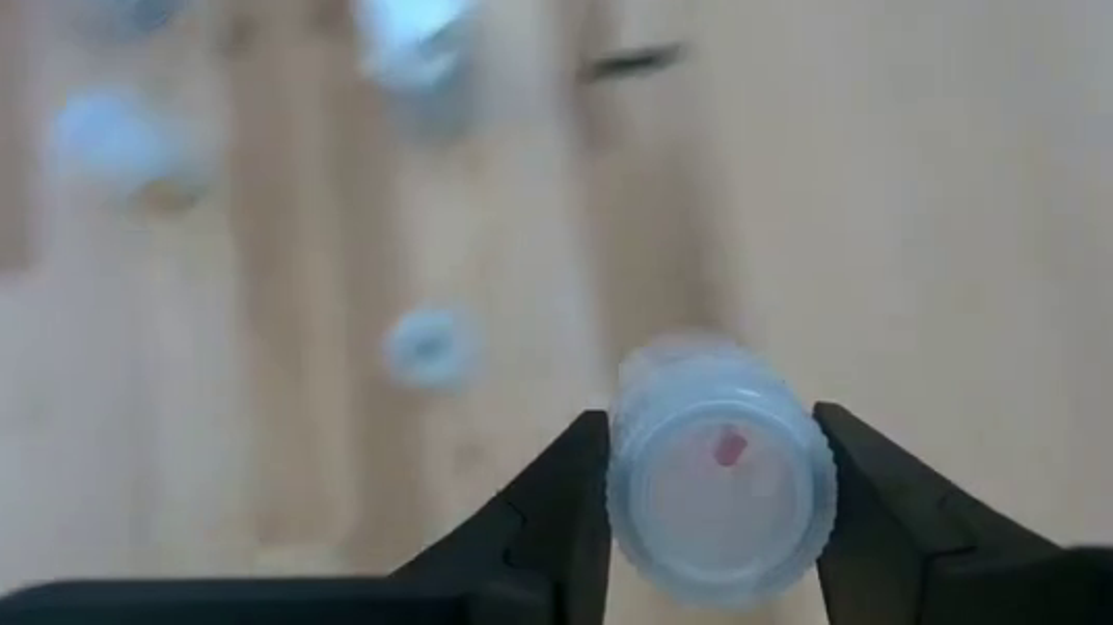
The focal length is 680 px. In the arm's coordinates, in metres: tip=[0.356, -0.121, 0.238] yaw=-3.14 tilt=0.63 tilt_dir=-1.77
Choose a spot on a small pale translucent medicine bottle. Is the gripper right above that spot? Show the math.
Small pale translucent medicine bottle: pixel (713, 466)
Where the gripper would land: (690, 440)
Offset right in the image ≈ -0.003 m
Offset up in the image ≈ -0.006 m
Image right, in the arm's axes = (cos(yaw), sin(yaw)) = (cos(-3.14), sin(-3.14)) = (-1.000, -0.002)
Image up, in the arm's axes = (-sin(yaw), cos(yaw)) = (0.002, -1.000)
Move = offset right × image right + offset up × image up = -0.003 × (-1.000, -0.002) + (-0.006) × (0.002, -1.000) = (0.003, 0.006) m
Target = tip + move = (0.356, -0.121) + (0.003, 0.006) = (0.359, -0.115) m
Length of the move = √(0.003² + 0.006²) = 0.007 m
Lined up (within 0.02 m)? 0.007 < 0.02, so yes
